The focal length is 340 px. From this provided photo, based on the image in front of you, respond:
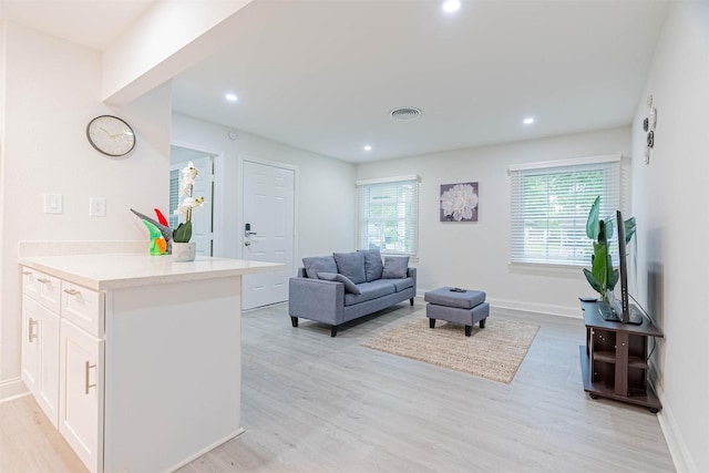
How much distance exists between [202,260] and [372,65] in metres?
1.99

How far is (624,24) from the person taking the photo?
2.21m

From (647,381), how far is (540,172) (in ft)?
10.1

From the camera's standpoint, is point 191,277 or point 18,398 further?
point 18,398

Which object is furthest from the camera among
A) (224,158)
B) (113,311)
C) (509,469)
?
(224,158)

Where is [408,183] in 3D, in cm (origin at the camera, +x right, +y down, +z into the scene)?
(94, -94, 600)

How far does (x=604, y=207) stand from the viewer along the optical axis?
4355mm

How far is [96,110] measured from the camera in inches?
96.2

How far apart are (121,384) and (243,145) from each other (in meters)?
3.75

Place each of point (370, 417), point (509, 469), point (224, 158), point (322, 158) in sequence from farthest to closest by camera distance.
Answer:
point (322, 158) → point (224, 158) → point (370, 417) → point (509, 469)

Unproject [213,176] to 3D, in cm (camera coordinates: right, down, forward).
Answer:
(-179, -76, 432)

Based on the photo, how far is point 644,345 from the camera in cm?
226

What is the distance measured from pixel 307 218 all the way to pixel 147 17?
12.3 feet

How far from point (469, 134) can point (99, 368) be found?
15.0ft

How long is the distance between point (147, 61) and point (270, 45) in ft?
2.74

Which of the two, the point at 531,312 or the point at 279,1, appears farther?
the point at 531,312

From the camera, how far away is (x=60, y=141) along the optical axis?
2287mm

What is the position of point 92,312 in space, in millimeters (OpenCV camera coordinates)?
(-1036, 302, 1349)

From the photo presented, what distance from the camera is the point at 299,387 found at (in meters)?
2.41

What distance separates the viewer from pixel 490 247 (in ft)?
17.0

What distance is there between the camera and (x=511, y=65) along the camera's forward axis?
8.93ft

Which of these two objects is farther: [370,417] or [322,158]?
[322,158]

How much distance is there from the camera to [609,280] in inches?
108
